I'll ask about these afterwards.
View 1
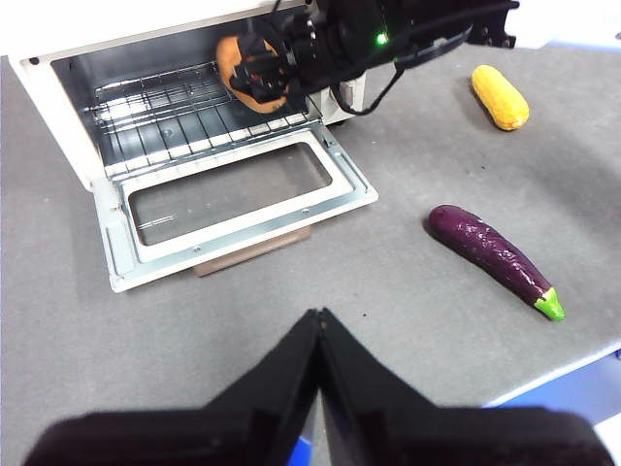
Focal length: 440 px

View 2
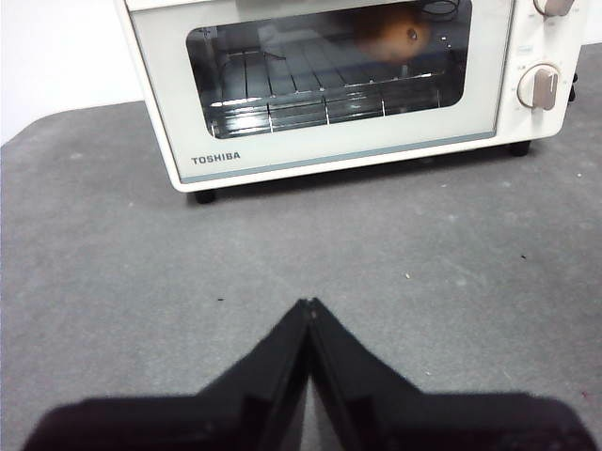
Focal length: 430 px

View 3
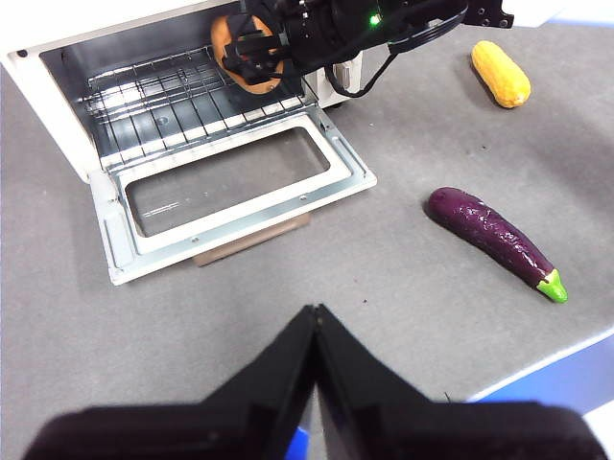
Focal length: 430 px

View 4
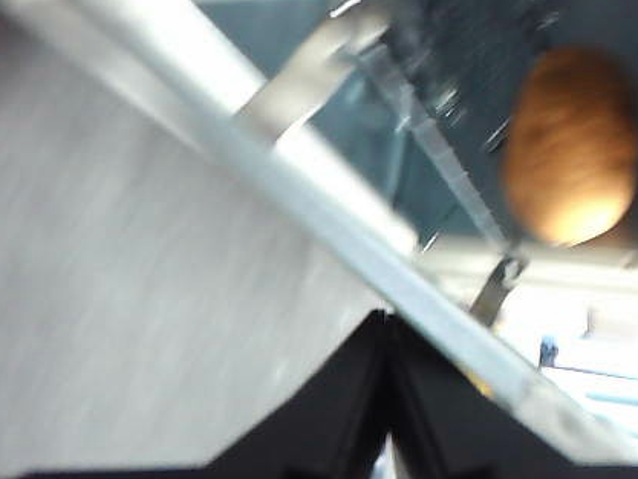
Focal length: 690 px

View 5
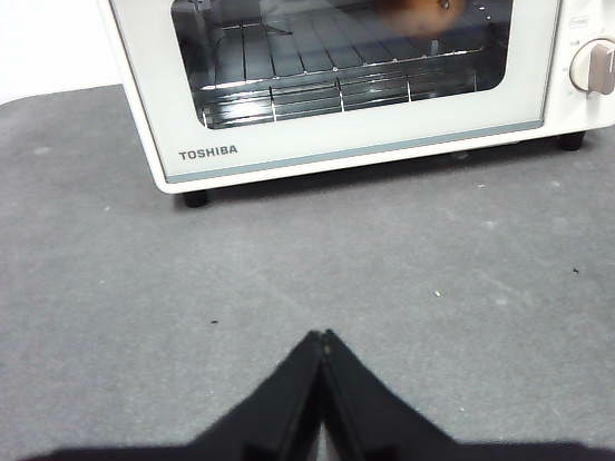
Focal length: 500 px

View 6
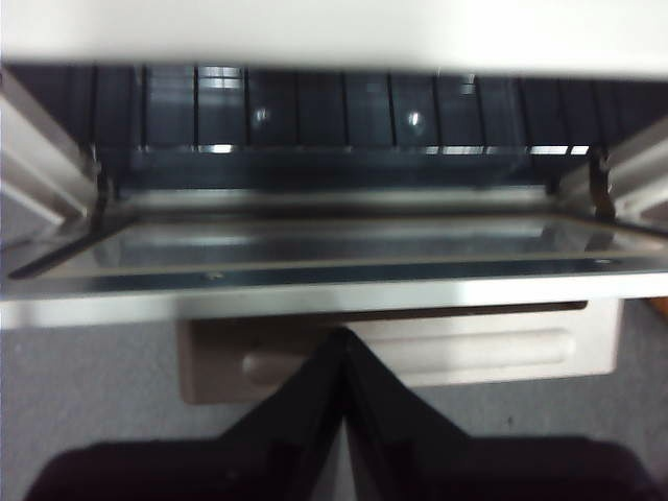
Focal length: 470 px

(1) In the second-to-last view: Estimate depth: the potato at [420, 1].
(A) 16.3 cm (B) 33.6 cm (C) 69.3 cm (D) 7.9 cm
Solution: (B)
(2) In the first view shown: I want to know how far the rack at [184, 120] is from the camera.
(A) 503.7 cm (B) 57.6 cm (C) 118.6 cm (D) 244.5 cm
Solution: (B)
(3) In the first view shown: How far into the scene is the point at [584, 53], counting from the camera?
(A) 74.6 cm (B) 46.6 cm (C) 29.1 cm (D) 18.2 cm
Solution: (A)
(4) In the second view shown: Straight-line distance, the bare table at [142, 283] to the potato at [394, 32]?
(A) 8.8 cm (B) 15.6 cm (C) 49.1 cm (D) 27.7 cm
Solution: (D)
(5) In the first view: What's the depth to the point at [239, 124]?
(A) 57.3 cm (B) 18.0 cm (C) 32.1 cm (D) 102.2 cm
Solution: (A)
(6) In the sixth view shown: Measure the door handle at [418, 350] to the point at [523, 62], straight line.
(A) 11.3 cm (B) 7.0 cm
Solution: (A)
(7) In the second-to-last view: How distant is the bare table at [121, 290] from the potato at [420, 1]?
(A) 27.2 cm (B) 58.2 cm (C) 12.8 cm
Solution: (A)
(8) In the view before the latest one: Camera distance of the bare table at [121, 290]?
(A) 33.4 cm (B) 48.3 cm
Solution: (A)
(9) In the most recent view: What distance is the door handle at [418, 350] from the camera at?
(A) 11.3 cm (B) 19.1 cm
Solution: (B)
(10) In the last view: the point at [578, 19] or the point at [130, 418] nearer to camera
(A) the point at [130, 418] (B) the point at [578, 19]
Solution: (B)
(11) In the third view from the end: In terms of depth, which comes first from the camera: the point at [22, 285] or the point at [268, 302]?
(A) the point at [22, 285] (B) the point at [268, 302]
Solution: (A)
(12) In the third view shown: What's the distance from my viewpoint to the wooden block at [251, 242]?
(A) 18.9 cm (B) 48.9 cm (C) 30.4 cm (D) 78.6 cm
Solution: (B)
